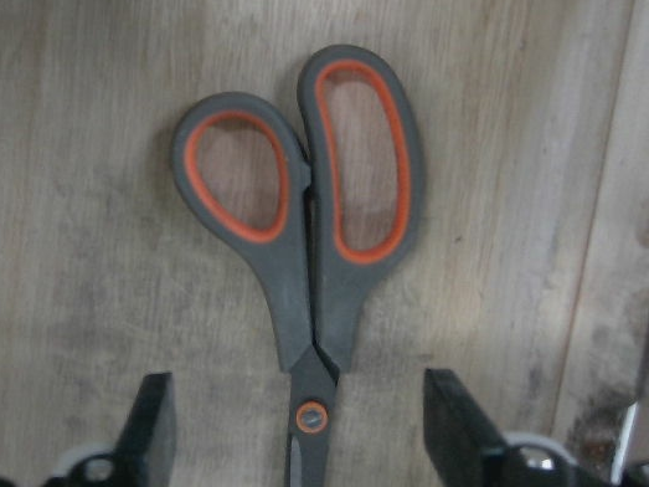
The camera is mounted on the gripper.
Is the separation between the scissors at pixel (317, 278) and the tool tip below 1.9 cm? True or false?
false
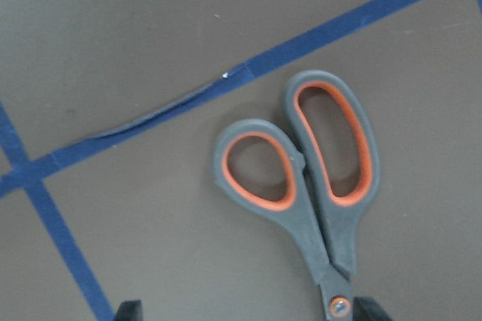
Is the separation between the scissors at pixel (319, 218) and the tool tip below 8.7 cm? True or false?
true
